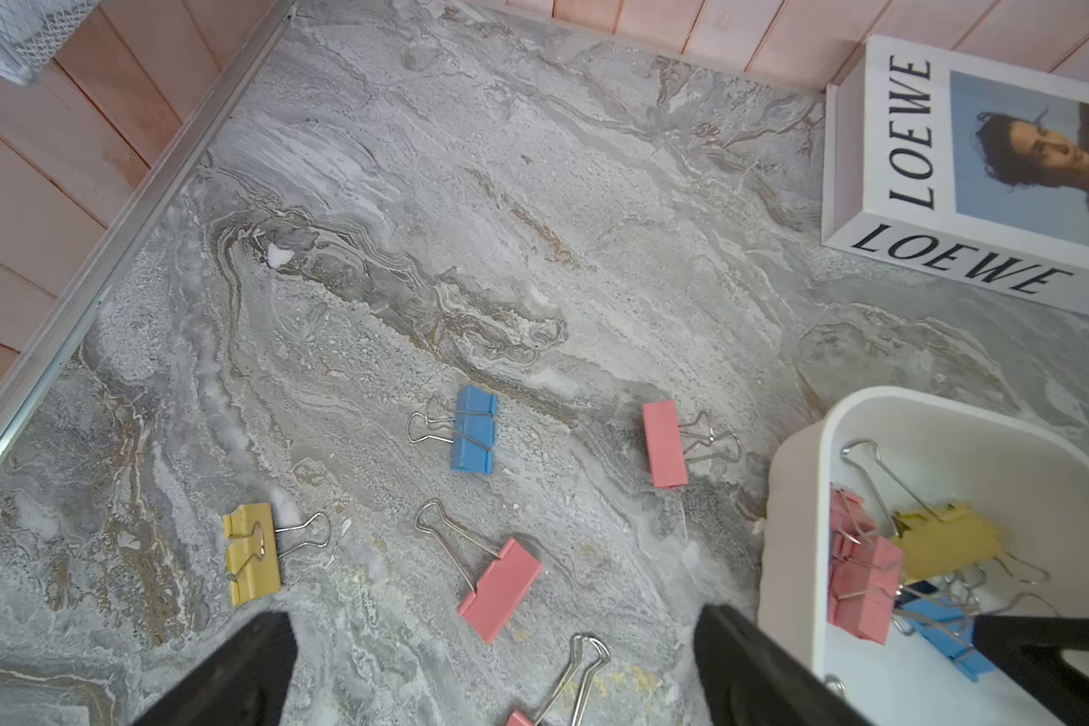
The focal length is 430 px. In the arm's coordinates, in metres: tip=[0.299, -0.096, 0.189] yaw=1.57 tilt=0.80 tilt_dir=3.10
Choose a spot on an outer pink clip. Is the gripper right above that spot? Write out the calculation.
Outer pink clip: at (494, 598)
Where the gripper would land: (483, 570)
Gap right in the image ≈ 0.007 m
Gap up in the image ≈ -0.014 m
Image right, in the arm's axes = (cos(yaw), sin(yaw)) = (cos(1.57), sin(1.57)) = (0.001, 1.000)
Image up, in the arm's axes = (-sin(yaw), cos(yaw)) = (-1.000, 0.001)
Move = gap right * image right + gap up * image up = 0.007 * (0.001, 1.000) + (-0.014) * (-1.000, 0.001) = (0.014, 0.007) m
Goal = tip + move = (0.299, -0.096) + (0.014, 0.007) = (0.313, -0.089) m
Distance to move = sqrt(0.014^2 + 0.007^2) = 0.016 m
Lined up (within 0.02 m)? 0.016 < 0.02, so yes
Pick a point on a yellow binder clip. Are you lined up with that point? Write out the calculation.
Yellow binder clip: at (252, 561)
Where the gripper would land: (483, 570)
Gap right in the image ≈ -0.132 m
Gap up in the image ≈ 0.007 m
Image right, in the arm's axes = (cos(yaw), sin(yaw)) = (cos(1.57), sin(1.57)) = (0.001, 1.000)
Image up, in the arm's axes = (-sin(yaw), cos(yaw)) = (-1.000, 0.001)
Move = gap right * image right + gap up * image up = -0.132 * (0.001, 1.000) + 0.007 * (-1.000, 0.001) = (-0.007, -0.132) m
Goal = tip + move = (0.299, -0.096) + (-0.007, -0.132) = (0.292, -0.228) m
Distance to move = sqrt((-0.007)^2 + (-0.132)^2) = 0.132 m
Lined up (within 0.02 m)? 0.132 >= 0.02, so no
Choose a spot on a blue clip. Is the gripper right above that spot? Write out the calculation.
Blue clip: at (477, 404)
Where the gripper would land: (483, 570)
Gap right in the image ≈ -0.004 m
Gap up in the image ≈ 0.094 m
Image right, in the arm's axes = (cos(yaw), sin(yaw)) = (cos(1.57), sin(1.57)) = (0.001, 1.000)
Image up, in the arm's axes = (-sin(yaw), cos(yaw)) = (-1.000, 0.001)
Move = gap right * image right + gap up * image up = -0.004 * (0.001, 1.000) + 0.094 * (-1.000, 0.001) = (-0.094, -0.004) m
Goal = tip + move = (0.299, -0.096) + (-0.094, -0.004) = (0.205, -0.100) m
Distance to move = sqrt((-0.094)^2 + (-0.004)^2) = 0.094 m
Lined up (within 0.02 m)? 0.094 >= 0.02, so no
